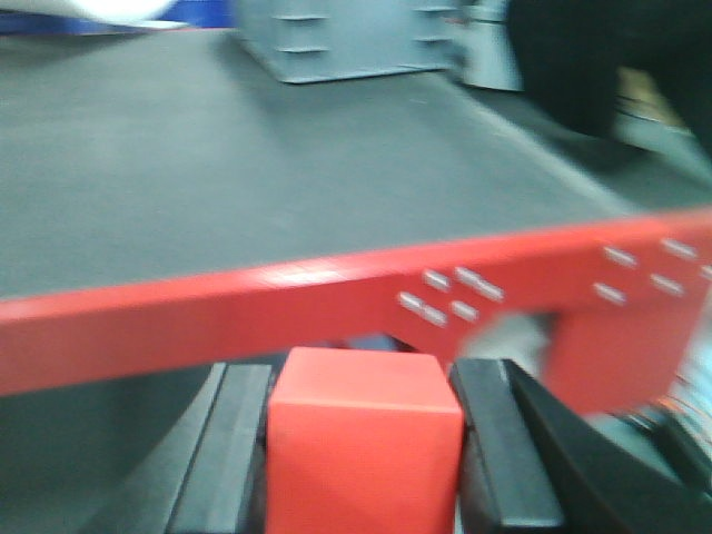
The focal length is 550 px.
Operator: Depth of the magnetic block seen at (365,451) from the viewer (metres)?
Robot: 0.094 m.
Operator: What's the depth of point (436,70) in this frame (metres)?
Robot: 1.237 m.
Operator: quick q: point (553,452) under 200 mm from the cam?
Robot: Yes.
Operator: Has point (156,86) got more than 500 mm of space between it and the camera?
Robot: Yes.
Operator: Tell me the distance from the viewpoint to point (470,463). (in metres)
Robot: 0.087 m.
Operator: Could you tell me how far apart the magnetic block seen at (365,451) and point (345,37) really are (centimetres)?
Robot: 110.2 cm.
